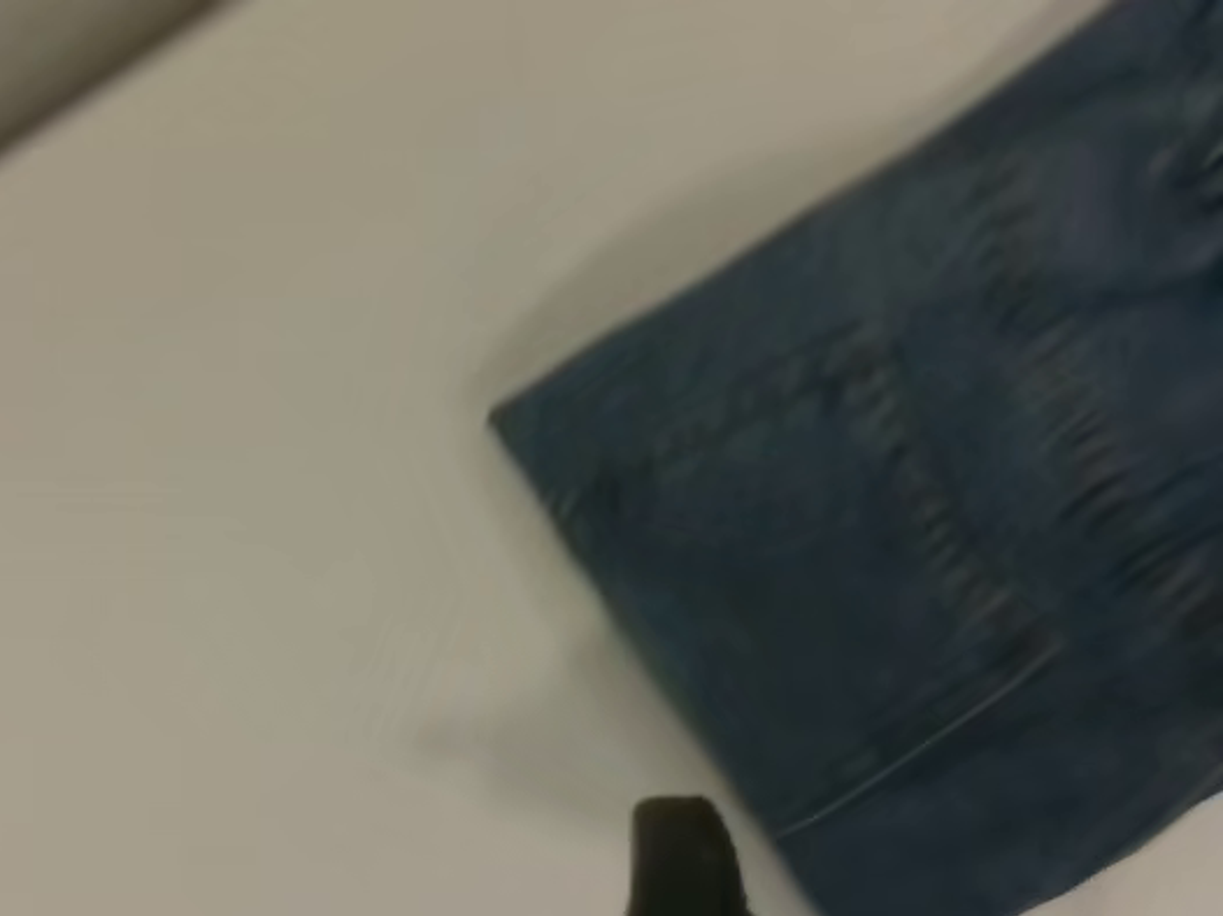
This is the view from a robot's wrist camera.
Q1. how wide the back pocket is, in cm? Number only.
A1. 9.4

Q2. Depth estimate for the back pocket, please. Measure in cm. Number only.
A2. 39.6

